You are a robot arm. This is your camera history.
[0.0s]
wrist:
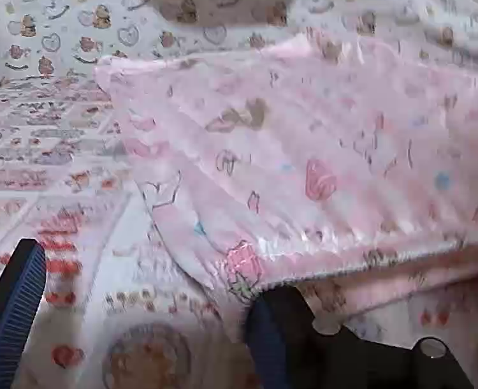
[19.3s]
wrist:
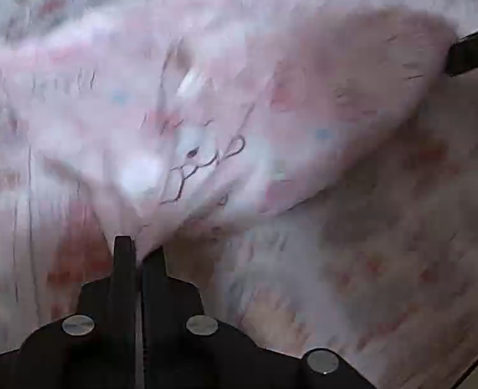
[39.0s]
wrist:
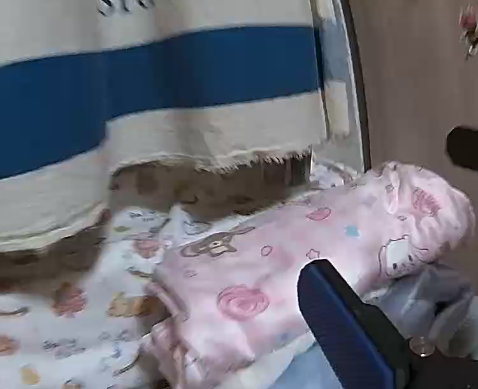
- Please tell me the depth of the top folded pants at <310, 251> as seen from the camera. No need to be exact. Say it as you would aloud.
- Twenty-five centimetres.
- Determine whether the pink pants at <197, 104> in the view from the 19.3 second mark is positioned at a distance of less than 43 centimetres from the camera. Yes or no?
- Yes.
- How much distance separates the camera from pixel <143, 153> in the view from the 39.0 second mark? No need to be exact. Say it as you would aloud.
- Thirty-five centimetres.
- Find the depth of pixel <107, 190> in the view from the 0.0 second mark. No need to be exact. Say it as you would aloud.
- Twenty centimetres.
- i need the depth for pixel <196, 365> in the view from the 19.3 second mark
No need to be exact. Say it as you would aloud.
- Eight centimetres.
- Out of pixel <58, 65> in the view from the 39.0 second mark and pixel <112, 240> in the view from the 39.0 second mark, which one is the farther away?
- Pixel <112, 240> in the view from the 39.0 second mark.
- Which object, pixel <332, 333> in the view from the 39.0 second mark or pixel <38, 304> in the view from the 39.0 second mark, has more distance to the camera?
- Pixel <38, 304> in the view from the 39.0 second mark.
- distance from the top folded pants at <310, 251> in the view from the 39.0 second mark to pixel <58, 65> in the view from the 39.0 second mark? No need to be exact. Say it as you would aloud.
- Twenty centimetres.
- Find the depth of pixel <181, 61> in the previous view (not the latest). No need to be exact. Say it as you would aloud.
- Twenty-one centimetres.
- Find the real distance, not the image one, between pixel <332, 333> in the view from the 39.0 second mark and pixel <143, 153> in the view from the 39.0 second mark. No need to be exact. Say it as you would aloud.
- Twenty-nine centimetres.
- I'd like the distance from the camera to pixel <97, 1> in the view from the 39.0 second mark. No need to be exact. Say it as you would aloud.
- Thirty-one centimetres.
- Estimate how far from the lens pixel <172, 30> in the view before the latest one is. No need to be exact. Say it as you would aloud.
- Twenty-five centimetres.
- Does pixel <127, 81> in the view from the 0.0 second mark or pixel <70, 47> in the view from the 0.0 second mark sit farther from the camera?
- Pixel <70, 47> in the view from the 0.0 second mark.
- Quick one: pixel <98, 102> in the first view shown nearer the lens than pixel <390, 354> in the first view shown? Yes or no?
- No.
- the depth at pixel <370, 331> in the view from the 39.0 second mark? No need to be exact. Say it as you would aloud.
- Eight centimetres.
